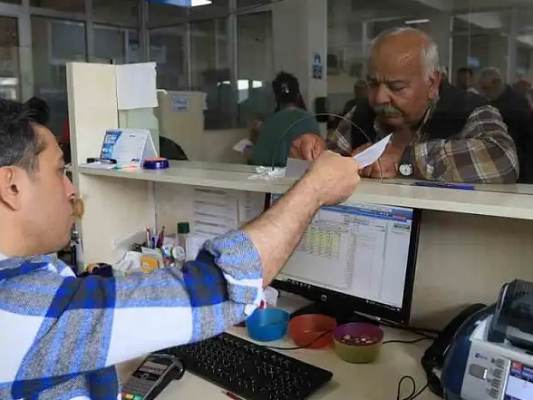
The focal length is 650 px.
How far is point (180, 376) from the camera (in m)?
1.51
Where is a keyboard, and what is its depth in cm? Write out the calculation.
Location: (251, 371)
Edge pixels: (160, 351), (320, 387)
Span in the image = √((320 - 160)² + (387 - 351)²) = 164 px
Real span ≈ 37.0 cm
Distance = focal length · real span / span in the image = 650 · 37.0 / 164 = 146.6 cm
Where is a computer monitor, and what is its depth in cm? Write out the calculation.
Location: (356, 261)
Edge pixels: (274, 282), (414, 254)
Span in the image = √((414 - 274)² + (282 - 254)²) = 143 px
Real span ≈ 36.4 cm
Distance = focal length · real span / span in the image = 650 · 36.4 / 143 = 165.5 cm
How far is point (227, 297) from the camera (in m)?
1.03
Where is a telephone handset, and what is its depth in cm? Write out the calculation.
Location: (443, 345)
Edge pixels: (427, 386), (471, 304)
Span in the image = √((471 - 427)² + (386 - 304)²) = 93 px
Real span ≈ 21.6 cm
Distance = focal length · real span / span in the image = 650 · 21.6 / 93 = 151.0 cm
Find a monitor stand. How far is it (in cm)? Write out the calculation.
Location: (331, 313)
Edge pixels: (291, 313), (372, 321)
Span in the image = √((372 - 291)² + (321 - 313)²) = 81 px
Real span ≈ 21.5 cm
Distance = focal length · real span / span in the image = 650 · 21.5 / 81 = 172.5 cm
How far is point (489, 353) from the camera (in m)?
1.05
